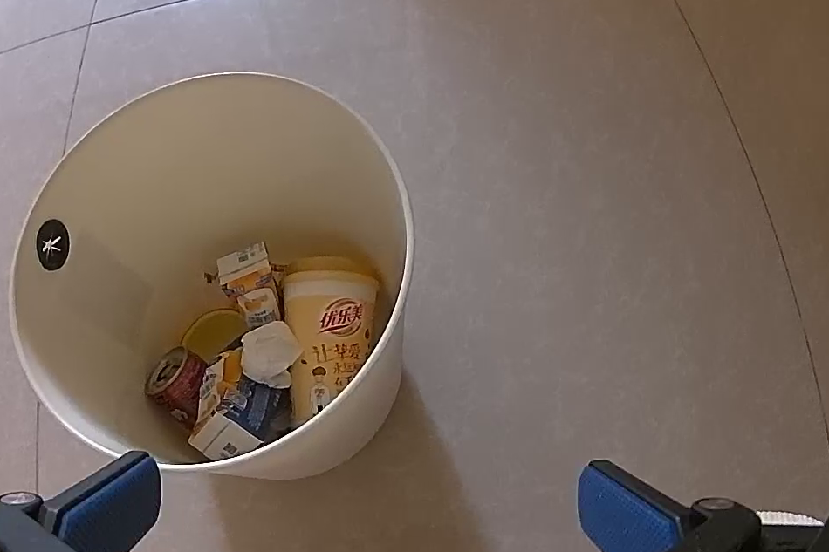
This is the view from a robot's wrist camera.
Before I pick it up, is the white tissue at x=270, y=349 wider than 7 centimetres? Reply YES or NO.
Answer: NO
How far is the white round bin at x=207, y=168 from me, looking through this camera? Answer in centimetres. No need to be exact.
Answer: 45 centimetres
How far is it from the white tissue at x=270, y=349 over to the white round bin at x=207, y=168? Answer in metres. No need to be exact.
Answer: 0.14 metres
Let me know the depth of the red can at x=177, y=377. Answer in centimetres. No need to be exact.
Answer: 46 centimetres
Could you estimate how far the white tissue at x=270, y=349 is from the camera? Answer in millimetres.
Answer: 473 millimetres
